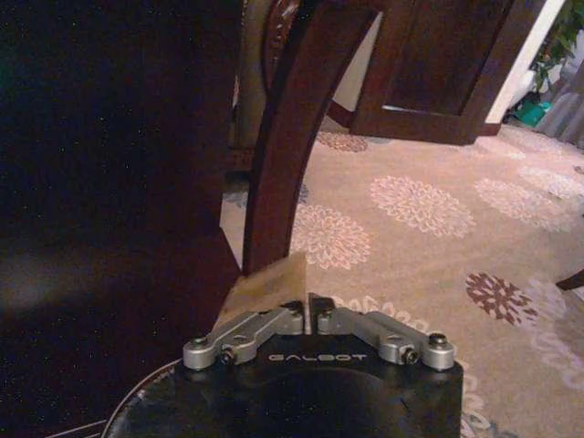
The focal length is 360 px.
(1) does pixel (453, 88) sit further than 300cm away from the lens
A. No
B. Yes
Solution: A
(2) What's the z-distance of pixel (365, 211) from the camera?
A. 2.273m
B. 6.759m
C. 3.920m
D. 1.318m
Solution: D
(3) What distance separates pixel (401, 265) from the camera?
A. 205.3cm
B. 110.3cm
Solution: B
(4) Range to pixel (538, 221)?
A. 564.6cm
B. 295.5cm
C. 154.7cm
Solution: C
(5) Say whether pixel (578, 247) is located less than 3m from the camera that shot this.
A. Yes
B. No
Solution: A
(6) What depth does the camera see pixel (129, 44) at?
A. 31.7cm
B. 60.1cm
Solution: B
